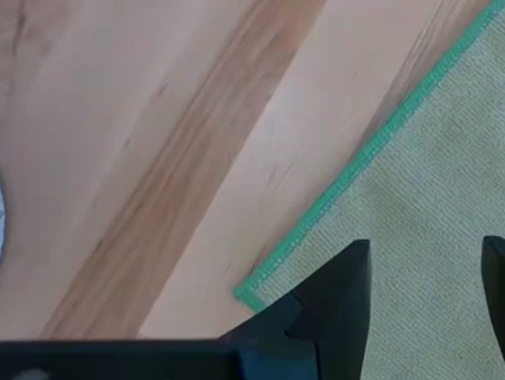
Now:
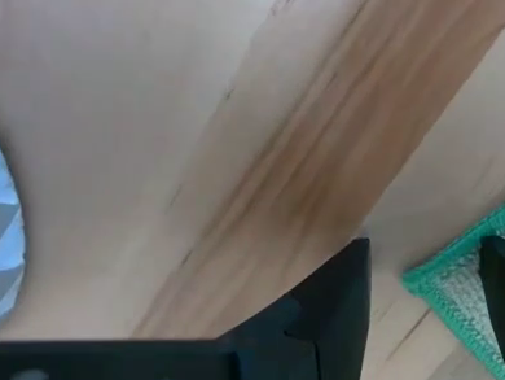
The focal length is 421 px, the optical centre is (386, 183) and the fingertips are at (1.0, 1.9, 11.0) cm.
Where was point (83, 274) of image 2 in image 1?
[34, 262]
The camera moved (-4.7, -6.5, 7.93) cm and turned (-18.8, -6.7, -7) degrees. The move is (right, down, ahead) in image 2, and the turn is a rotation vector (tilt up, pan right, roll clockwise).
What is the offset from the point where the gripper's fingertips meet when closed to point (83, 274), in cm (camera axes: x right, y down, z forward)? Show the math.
In image 1: (34, 262)
Lens distortion: small
Without the rotation = (34, 262) rotated by (18.8, 6.7, 7) degrees = (110, 84)
Disparity in y = 84 − 274 = -190 px
Pixels from centre = 84 − 183 = -99 px
Depth = (focal length × move down − pixels from centre × move ahead) ÷ disparity = (421 × (-6.5) − (-99) × 7.93) ÷ (-190) = (-2736.5 − (-785.07)) ÷ (-190) = -1951.43 ÷ (-190) = 10.3 cm
Right of the camera = (x − centre x) × depth ÷ focal length = (83 − 386) × 10.3 ÷ 421 = -7.4 cm
Down from the camera = (y − centre y) × depth ÷ focal length = (274 − 183) × 10.3 ÷ 421 = 2.2 cm
Offset = (right, down, depth) − fingertips = (-7.4, 2.2, 10.3) − (1.0, 1.9, 11.0) = (-8.4, 0.3, -0.7) cm
Is that point where the fingertips would close? no
